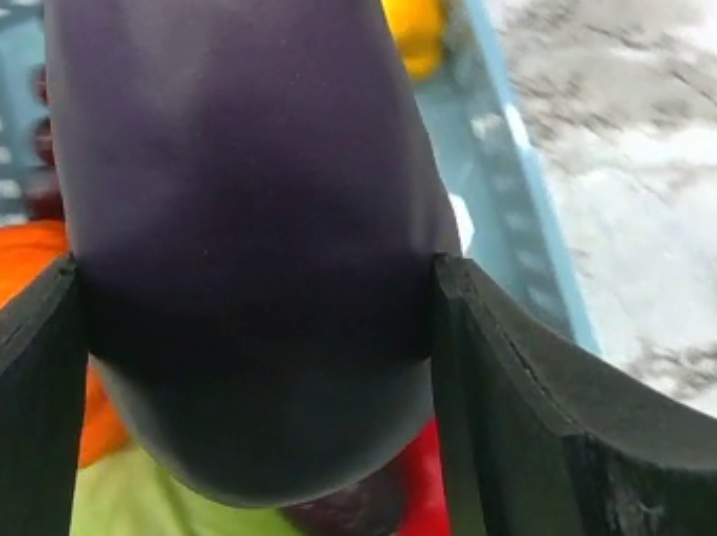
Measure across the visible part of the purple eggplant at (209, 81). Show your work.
Real size ~ 5.3 cm
Endpoints: (51, 112), (394, 46)
Apparent size = sqrt((394 - 51)**2 + (112 - 46)**2) = 349 px
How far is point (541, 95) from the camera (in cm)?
34.2
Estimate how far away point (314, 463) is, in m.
0.14
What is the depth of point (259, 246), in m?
0.12
